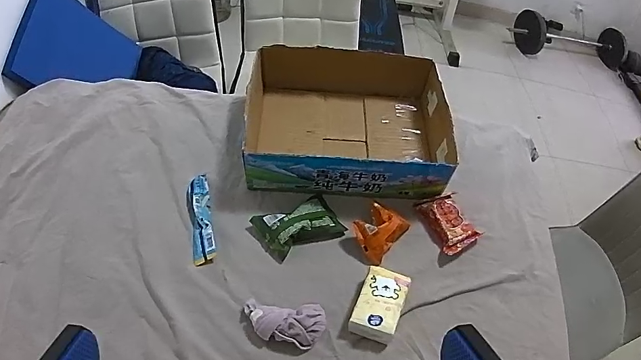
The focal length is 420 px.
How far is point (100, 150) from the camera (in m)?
0.73
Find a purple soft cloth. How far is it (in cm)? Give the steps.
Position in the image: (301, 327)
Edge pixels: (251, 323), (325, 328)
Apparent span = sqrt((325 - 251)^2 + (328 - 323)^2) = 74 px
True span ≈ 10.1 cm
Distance from the camera = focal length * true span / apparent span = 420 * 10.1 / 74 = 57.3 cm
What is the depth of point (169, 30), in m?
1.22
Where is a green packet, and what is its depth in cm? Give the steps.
Position in the image: (313, 220)
Edge pixels: (262, 241), (332, 212)
Apparent span = sqrt((332 - 262)^2 + (241 - 212)^2) = 76 px
True span ≈ 11.6 cm
Distance from the camera = focal length * true span / apparent span = 420 * 11.6 / 76 = 64.1 cm
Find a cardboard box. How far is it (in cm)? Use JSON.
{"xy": [335, 119], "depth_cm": 76.1}
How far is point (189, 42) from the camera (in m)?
1.26
